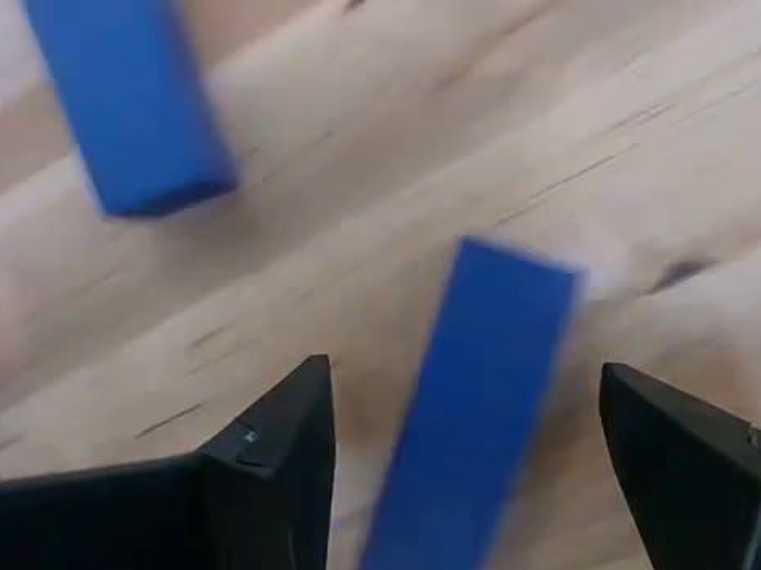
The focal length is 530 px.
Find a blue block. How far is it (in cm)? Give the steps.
Pixel: (113, 43)
Edge pixels: (67, 118), (196, 68)
Apparent size = sqrt((196 - 67)^2 + (118 - 68)^2) = 138 px
True size: about 2.7 cm
Distance from the camera = focal length * true size / apparent size = 530 * 2.7 / 138 = 10.4 cm
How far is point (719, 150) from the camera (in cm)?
11.0
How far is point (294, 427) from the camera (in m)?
0.075
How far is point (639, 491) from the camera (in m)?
0.090
